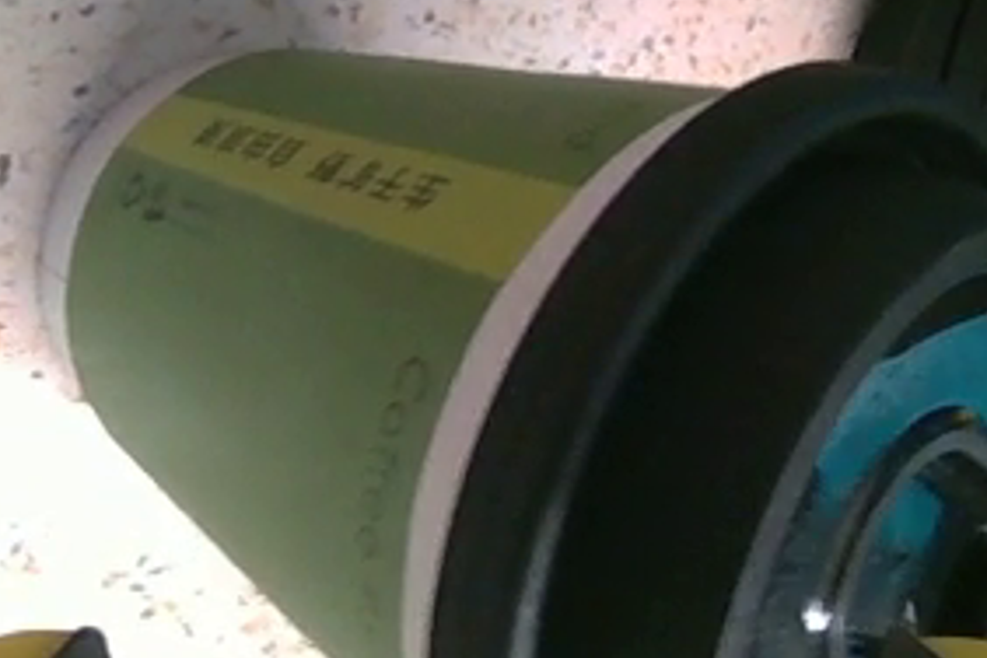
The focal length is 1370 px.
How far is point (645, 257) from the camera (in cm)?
11.2
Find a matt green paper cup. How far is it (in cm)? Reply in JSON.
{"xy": [502, 362], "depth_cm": 11.4}
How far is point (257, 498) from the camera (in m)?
0.140
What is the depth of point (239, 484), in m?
0.143
